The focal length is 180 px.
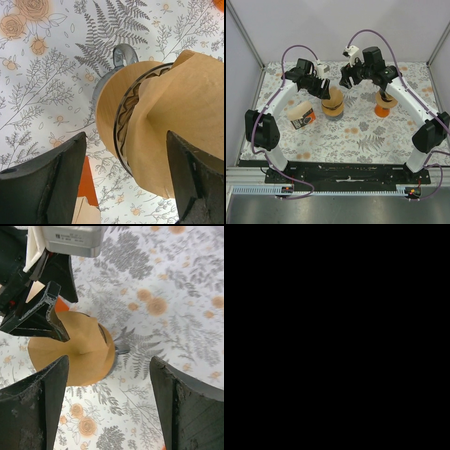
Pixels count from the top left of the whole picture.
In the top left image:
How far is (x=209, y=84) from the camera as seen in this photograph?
5.53 inches

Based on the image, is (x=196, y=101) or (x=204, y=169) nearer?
(x=204, y=169)

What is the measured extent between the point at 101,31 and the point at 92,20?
19 millimetres

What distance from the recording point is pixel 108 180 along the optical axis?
32.6 cm

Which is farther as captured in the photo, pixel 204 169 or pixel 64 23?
pixel 64 23

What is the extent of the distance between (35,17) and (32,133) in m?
0.165

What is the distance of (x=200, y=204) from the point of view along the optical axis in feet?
0.253

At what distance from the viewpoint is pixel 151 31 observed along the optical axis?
297 millimetres

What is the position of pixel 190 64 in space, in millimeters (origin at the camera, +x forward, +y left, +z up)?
(123, -54, 33)

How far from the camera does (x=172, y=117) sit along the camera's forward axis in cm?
18.6

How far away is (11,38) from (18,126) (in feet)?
0.403

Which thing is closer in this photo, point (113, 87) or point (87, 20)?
point (113, 87)

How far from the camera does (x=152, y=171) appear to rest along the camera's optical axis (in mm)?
151

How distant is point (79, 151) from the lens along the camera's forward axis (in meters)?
0.129

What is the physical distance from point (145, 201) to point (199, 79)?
293mm

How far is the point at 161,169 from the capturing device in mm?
159

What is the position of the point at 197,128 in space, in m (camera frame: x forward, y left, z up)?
(0.167, -0.081, -0.015)

